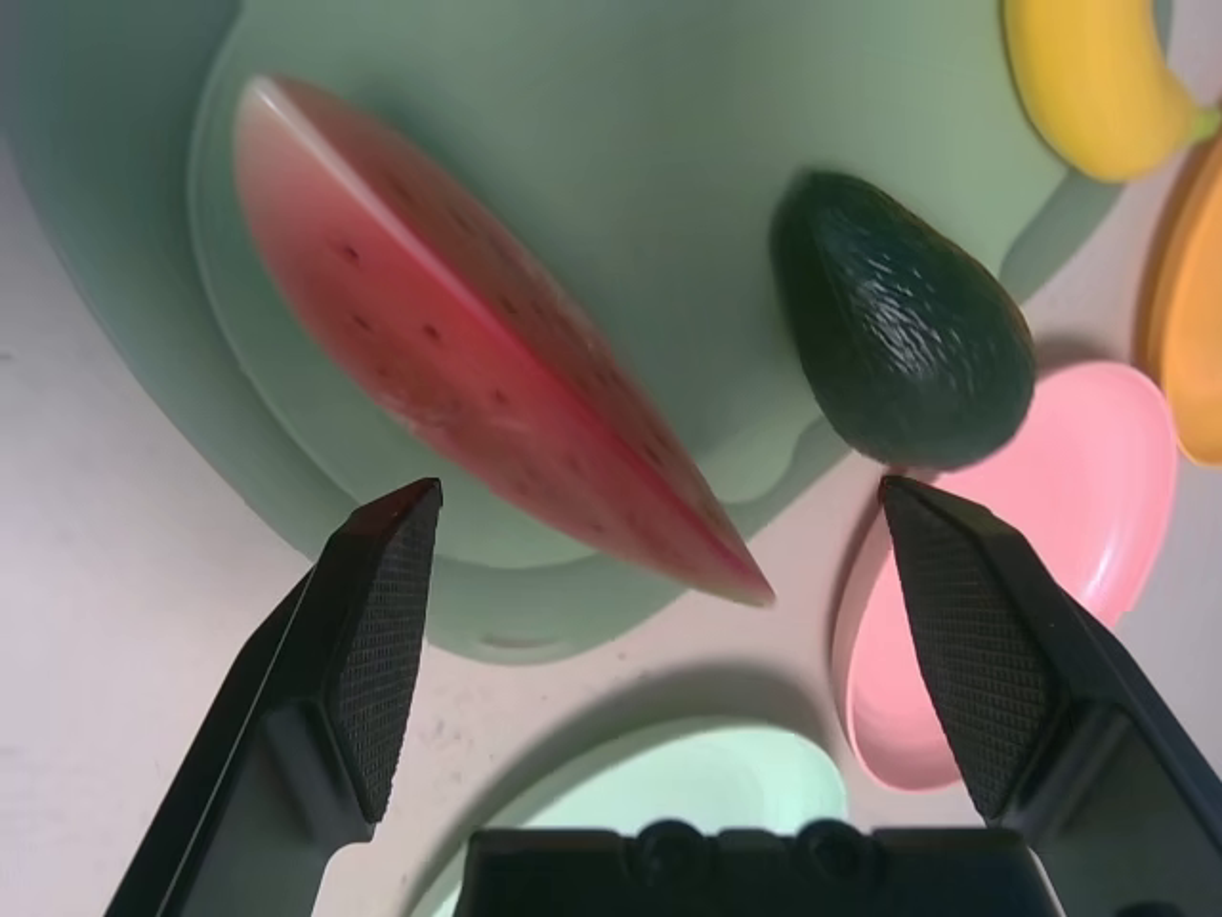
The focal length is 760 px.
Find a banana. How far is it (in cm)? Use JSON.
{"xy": [1100, 94], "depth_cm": 21.9}
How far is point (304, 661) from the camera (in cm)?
8.4
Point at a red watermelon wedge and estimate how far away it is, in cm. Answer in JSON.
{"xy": [413, 287], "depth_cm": 11.4}
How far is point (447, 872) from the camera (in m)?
0.224
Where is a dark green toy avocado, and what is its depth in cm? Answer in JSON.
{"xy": [913, 342], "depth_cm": 19.2}
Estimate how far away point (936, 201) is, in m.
0.226
